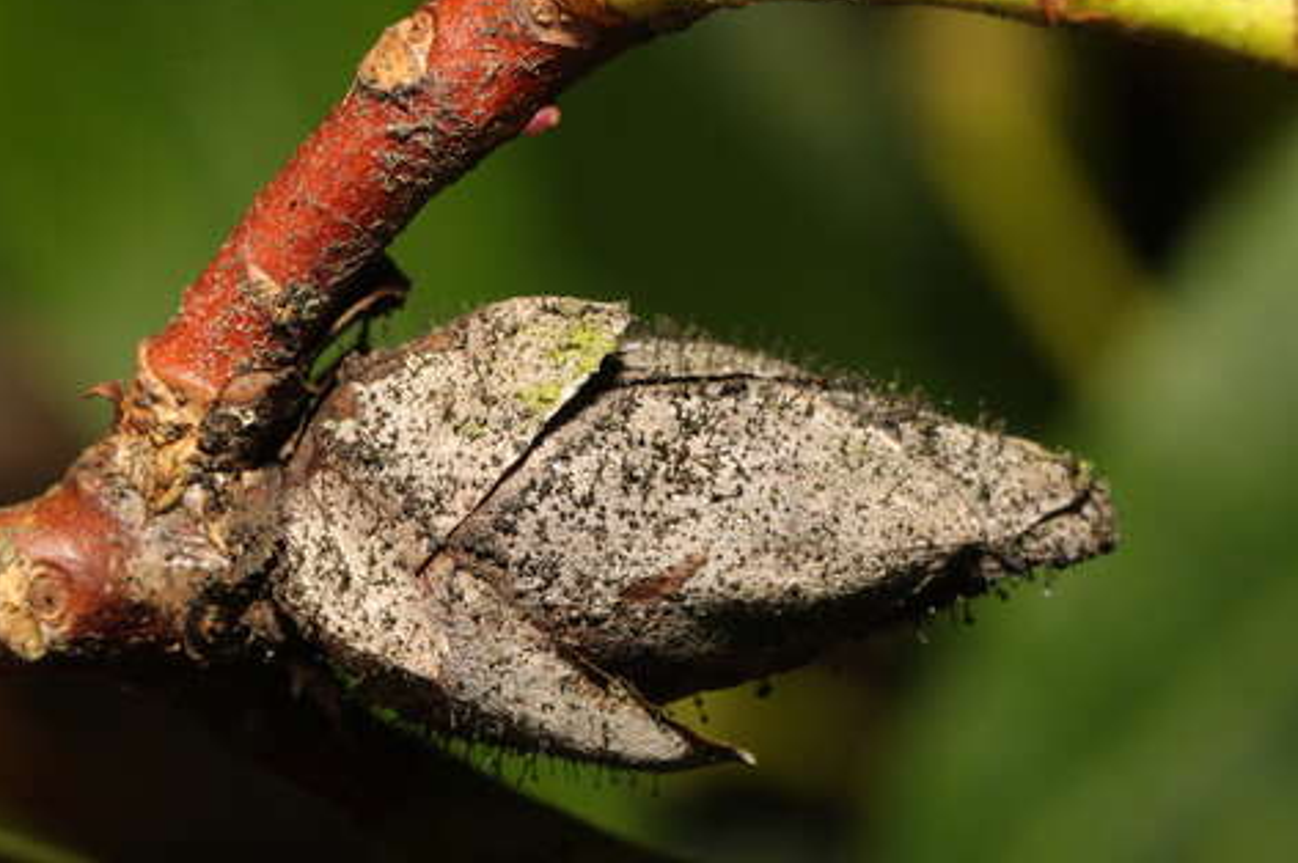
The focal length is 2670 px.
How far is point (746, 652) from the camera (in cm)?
7.8
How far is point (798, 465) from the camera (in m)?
0.08
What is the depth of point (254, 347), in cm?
7.8
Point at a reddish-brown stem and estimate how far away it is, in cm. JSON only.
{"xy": [372, 166], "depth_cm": 7.5}
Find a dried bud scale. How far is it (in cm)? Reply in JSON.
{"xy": [631, 529], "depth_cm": 7.7}
